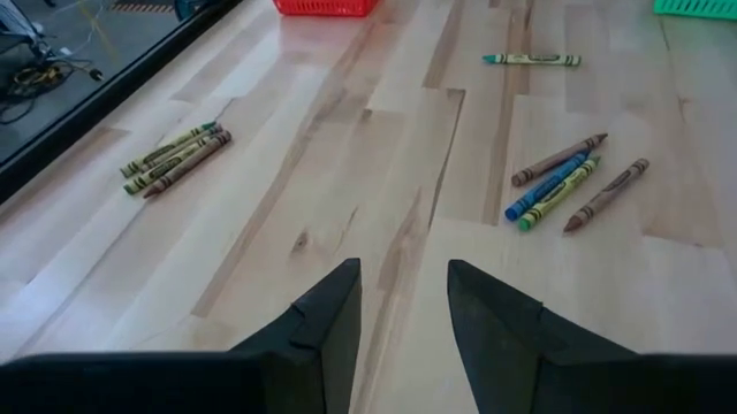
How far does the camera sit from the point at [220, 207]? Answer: 29 cm
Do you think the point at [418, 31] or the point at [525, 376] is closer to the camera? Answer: The point at [525, 376]
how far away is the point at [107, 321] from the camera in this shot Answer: 24 cm
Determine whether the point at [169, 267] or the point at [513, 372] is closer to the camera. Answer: The point at [513, 372]
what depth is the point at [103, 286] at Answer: 25 cm
